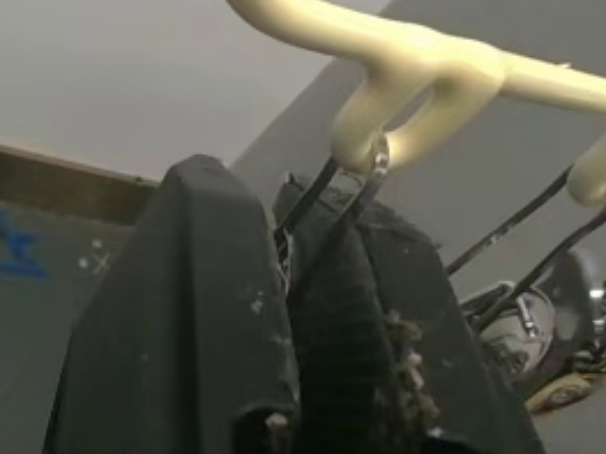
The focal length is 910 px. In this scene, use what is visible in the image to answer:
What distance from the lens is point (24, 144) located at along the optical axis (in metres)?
0.977

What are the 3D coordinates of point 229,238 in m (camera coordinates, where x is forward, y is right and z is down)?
(0.075, -0.006, 0.001)

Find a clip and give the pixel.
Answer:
[360, 183]

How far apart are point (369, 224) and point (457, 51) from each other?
0.021 m

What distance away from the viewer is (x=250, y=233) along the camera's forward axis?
0.247 ft

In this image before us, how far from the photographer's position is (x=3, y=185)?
1001mm

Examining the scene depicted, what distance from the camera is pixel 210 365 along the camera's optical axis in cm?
6.4

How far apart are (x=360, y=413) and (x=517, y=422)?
11 mm

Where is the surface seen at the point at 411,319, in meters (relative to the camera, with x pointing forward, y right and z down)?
(0.075, 0.008, 0.007)

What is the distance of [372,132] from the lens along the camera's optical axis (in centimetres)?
9.3

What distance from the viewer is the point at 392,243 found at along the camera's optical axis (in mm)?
82

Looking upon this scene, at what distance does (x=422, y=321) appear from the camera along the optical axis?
0.075m

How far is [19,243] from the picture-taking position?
953mm
